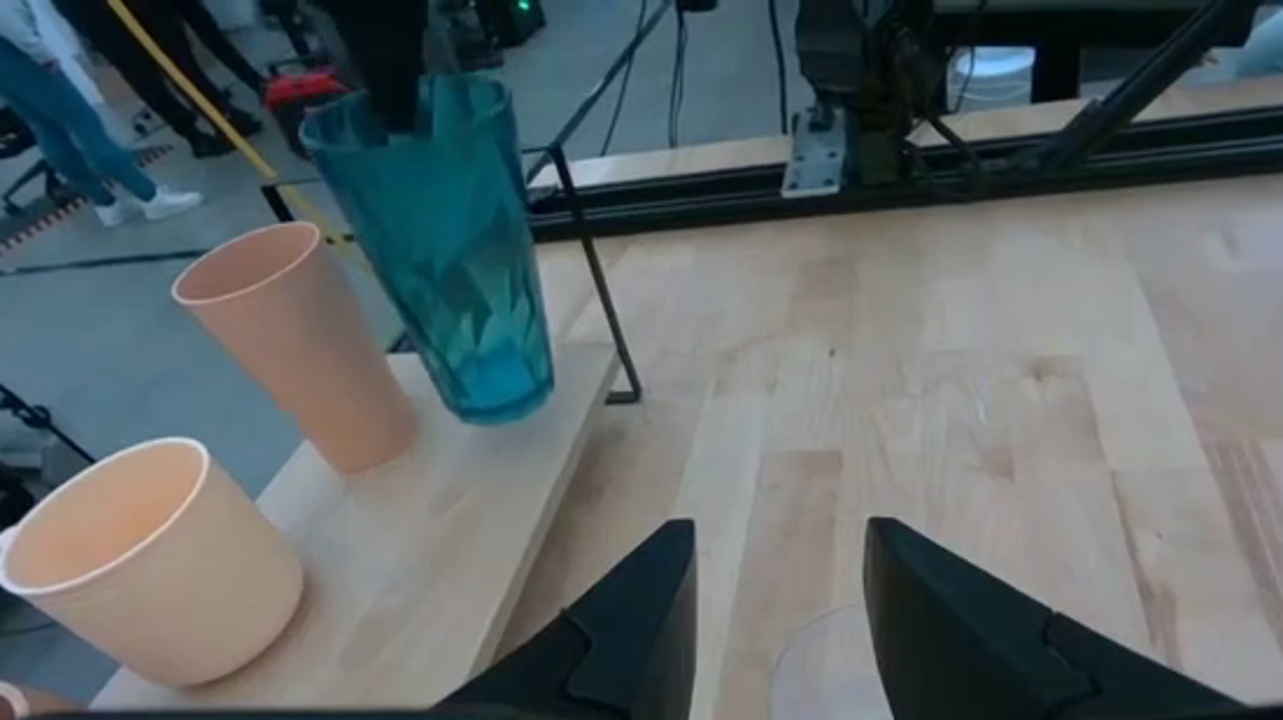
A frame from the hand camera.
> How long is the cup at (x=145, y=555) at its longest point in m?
around 0.111 m
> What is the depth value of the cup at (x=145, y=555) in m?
around 0.293 m
